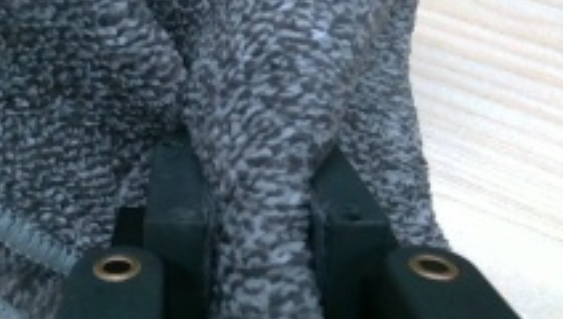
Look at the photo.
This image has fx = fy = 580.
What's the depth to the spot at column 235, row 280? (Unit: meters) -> 0.079 m
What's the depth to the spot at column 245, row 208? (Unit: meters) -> 0.083 m
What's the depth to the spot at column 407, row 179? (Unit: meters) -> 0.121 m
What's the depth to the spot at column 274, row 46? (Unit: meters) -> 0.089 m
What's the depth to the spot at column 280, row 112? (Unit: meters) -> 0.087 m
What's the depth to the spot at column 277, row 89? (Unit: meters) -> 0.088 m
